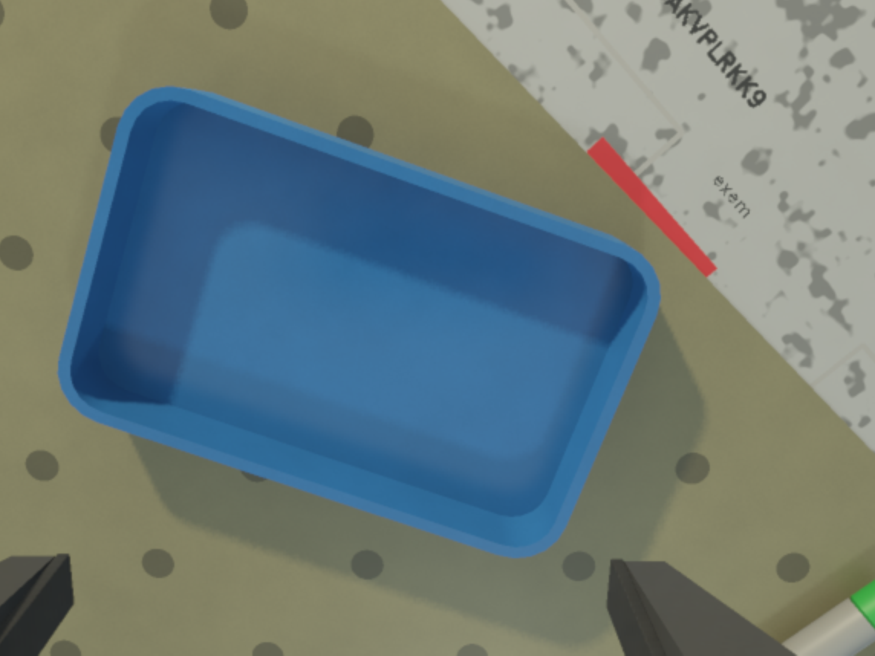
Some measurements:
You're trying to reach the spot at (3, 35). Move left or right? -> left
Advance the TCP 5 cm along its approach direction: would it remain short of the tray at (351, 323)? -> yes
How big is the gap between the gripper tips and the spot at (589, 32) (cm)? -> 16.0 cm
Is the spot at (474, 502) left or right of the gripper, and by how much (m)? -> 0.030 m to the right
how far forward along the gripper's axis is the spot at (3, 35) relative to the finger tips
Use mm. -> 122 mm
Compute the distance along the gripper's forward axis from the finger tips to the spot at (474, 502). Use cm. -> 10.8 cm
